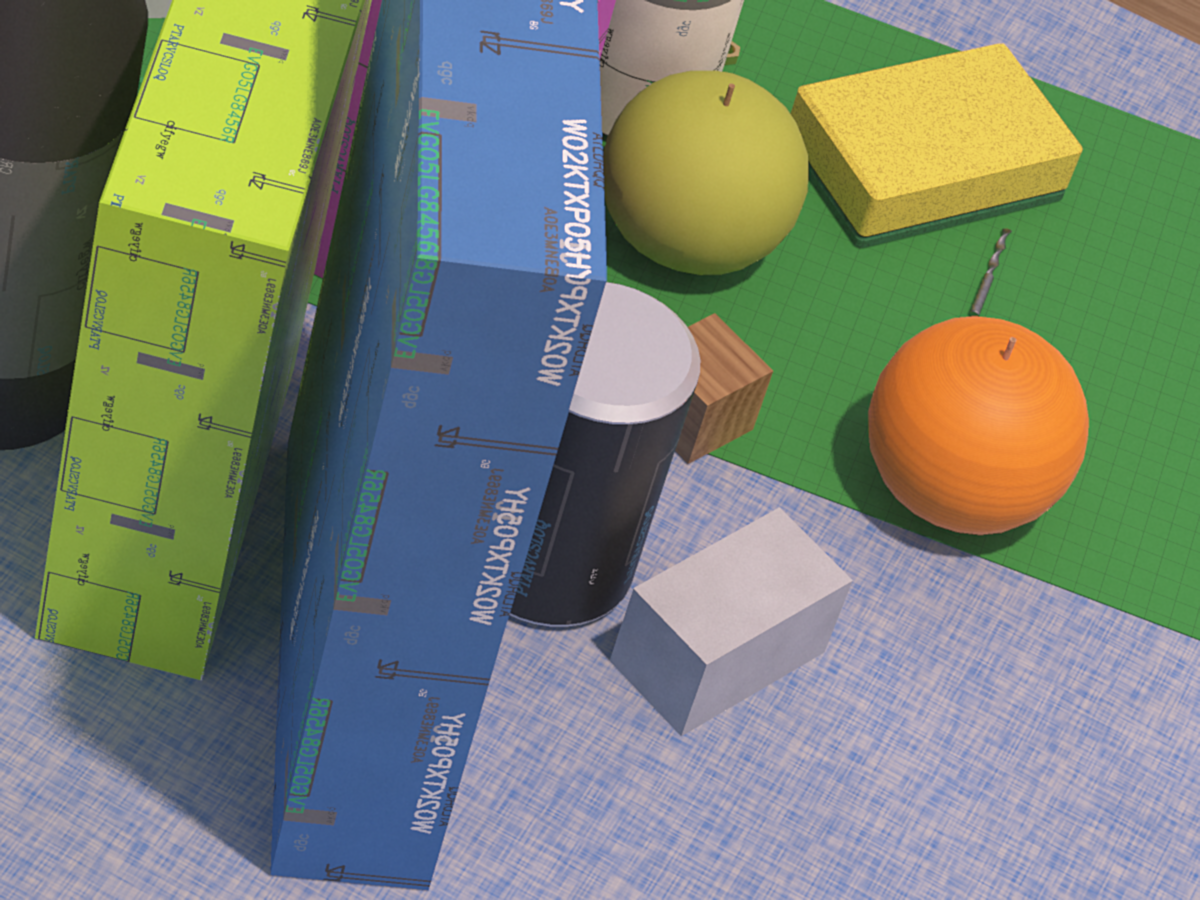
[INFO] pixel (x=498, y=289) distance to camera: 1.12 m.
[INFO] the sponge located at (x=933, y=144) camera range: 1.59 m.
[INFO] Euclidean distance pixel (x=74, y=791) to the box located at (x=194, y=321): 0.19 m.
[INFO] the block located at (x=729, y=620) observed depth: 1.39 m.
